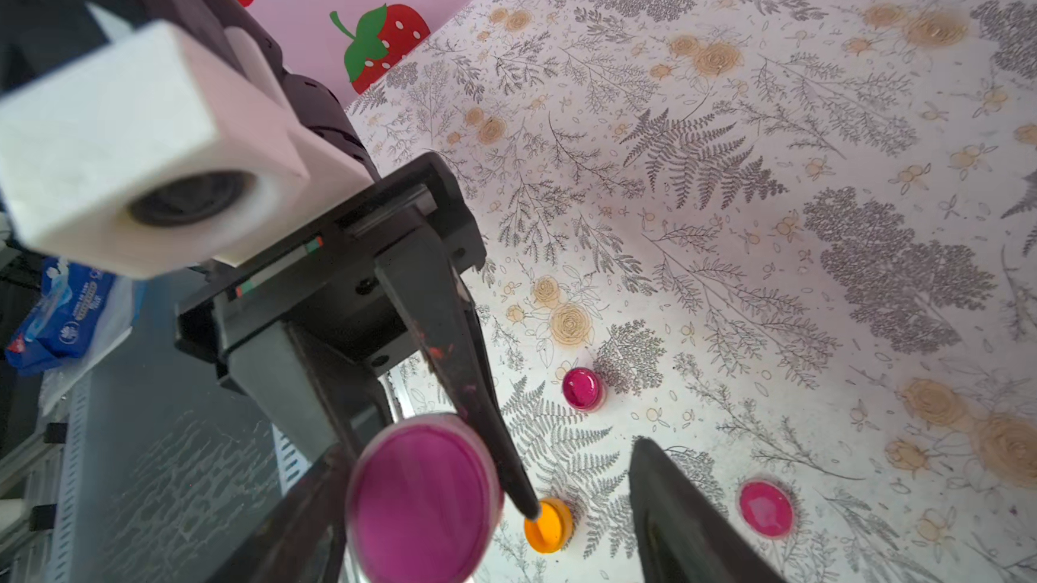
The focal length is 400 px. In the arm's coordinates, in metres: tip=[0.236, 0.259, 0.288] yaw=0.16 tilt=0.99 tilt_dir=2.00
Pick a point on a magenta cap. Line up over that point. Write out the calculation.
Magenta cap: at (584, 389)
Where the gripper would land: (491, 468)
Error right in the picture: about -0.017 m (measured parallel to the ground, though from here the point appears right of the landing spot)
Error up in the picture: about 0.052 m
Picture right, in the arm's axes = (cos(yaw), sin(yaw)) = (cos(0.16), sin(0.16)) = (0.987, 0.159)
Picture up, in the arm's axes = (-sin(yaw), cos(yaw)) = (-0.159, 0.987)
Move = error right * picture right + error up * picture up = -0.017 * (0.987, 0.159) + 0.052 * (-0.159, 0.987) = (-0.025, 0.049) m
New position = tip + move = (0.236, 0.259) + (-0.025, 0.049) = (0.211, 0.308) m
Length of the move = sqrt((-0.025)^2 + 0.049^2) = 0.055 m
Lined up to begin with (within 0.02 m)? 0.055 >= 0.02, so no
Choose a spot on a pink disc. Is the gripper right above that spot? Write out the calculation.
Pink disc: at (765, 505)
Where the gripper would land: (491, 468)
Error right in the picture: about 0.097 m
Error up in the picture: about -0.022 m
Picture right, in the arm's axes = (cos(yaw), sin(yaw)) = (cos(0.16), sin(0.16)) = (0.987, 0.159)
Picture up, in the arm's axes = (-sin(yaw), cos(yaw)) = (-0.159, 0.987)
Move = error right * picture right + error up * picture up = 0.097 * (0.987, 0.159) + (-0.022) * (-0.159, 0.987) = (0.099, -0.006) m
New position = tip + move = (0.236, 0.259) + (0.099, -0.006) = (0.335, 0.253) m
Length of the move = sqrt(0.099^2 + (-0.006)^2) = 0.099 m
Lined up (within 0.02 m)? 0.099 >= 0.02, so no
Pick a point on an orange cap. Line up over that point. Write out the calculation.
Orange cap: at (549, 532)
Where the gripper would land: (491, 468)
Error right in the picture: about -0.054 m (measured parallel to the ground, though from here the point appears right of the landing spot)
Error up in the picture: about -0.043 m
Picture right, in the arm's axes = (cos(yaw), sin(yaw)) = (cos(0.16), sin(0.16)) = (0.987, 0.159)
Picture up, in the arm's axes = (-sin(yaw), cos(yaw)) = (-0.159, 0.987)
Move = error right * picture right + error up * picture up = -0.054 * (0.987, 0.159) + (-0.043) * (-0.159, 0.987) = (-0.046, -0.051) m
New position = tip + move = (0.236, 0.259) + (-0.046, -0.051) = (0.190, 0.208) m
Length of the move = sqrt((-0.046)^2 + (-0.051)^2) = 0.069 m
Lined up to begin with (within 0.02 m)? 0.069 >= 0.02, so no
